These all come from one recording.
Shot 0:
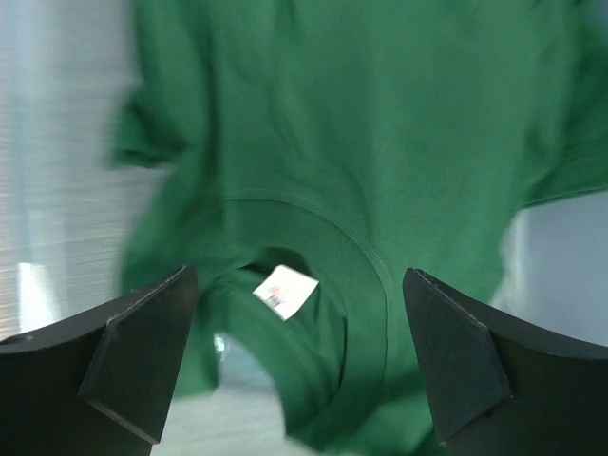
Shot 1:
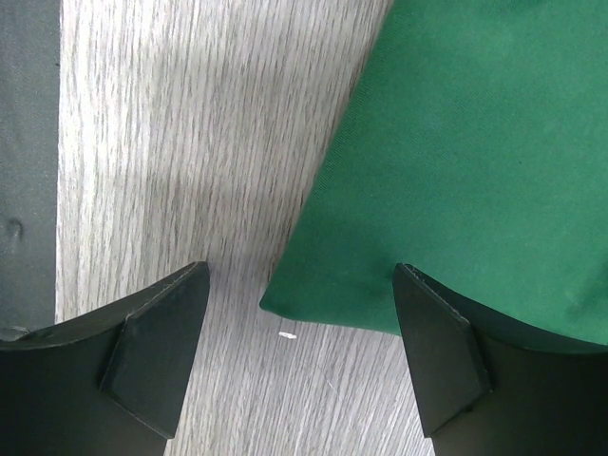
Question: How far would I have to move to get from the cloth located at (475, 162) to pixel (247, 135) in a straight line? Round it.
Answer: 4 inches.

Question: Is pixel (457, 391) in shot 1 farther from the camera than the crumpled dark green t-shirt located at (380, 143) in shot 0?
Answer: No.

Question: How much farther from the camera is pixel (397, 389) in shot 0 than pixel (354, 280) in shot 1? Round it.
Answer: 3 inches.

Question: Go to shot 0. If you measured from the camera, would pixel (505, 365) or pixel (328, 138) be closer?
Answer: Pixel (505, 365).

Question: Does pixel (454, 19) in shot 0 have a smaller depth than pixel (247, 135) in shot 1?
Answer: No.

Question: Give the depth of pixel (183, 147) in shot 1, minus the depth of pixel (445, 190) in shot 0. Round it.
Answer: -3 inches.

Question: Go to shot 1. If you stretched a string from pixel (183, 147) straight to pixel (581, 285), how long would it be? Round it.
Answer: 8 inches.

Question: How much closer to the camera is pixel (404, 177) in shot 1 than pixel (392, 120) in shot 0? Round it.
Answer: 2 inches.

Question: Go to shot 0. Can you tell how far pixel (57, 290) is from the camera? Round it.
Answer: 8 inches.

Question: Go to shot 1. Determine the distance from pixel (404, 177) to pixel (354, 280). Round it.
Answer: 2 inches.

